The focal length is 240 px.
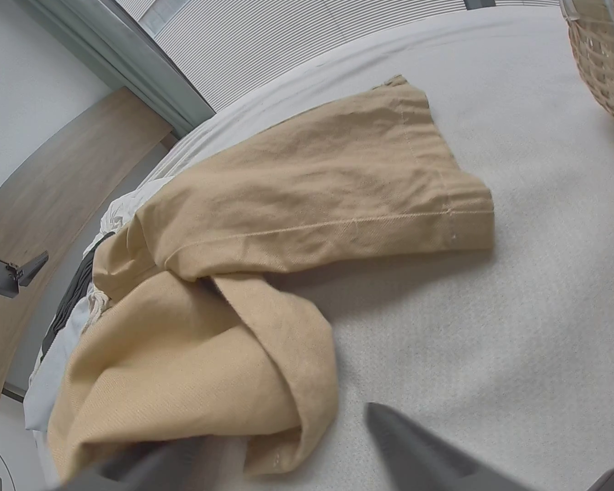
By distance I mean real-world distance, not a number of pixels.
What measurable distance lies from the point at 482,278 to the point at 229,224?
0.10m

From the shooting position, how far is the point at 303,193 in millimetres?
100

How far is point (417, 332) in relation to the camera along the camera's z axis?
3.16 inches

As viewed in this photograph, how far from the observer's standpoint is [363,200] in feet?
0.31

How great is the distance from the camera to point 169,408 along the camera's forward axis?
0.05m

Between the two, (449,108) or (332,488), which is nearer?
(332,488)

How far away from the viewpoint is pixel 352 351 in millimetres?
88

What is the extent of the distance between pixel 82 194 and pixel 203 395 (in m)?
1.15

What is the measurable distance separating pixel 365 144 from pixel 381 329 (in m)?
0.11

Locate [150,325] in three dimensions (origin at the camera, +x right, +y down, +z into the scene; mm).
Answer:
(-67, 32, 84)

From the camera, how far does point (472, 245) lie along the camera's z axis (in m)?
0.09

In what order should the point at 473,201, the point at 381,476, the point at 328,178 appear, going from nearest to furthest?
1. the point at 381,476
2. the point at 473,201
3. the point at 328,178

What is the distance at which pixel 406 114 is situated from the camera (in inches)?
6.08

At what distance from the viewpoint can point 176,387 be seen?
0.190ft

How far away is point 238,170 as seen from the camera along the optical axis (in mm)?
139

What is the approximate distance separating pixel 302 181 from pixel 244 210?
28mm

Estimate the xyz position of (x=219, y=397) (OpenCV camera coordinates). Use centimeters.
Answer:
(-2.6, 4.5, 5.9)

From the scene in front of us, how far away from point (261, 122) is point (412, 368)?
431 millimetres

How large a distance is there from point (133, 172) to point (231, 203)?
1298 millimetres

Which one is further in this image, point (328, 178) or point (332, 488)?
point (328, 178)

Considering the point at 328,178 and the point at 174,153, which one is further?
the point at 174,153

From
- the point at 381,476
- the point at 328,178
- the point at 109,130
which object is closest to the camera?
the point at 381,476

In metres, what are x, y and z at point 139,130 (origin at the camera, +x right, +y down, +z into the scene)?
(-0.845, -0.634, 1.028)
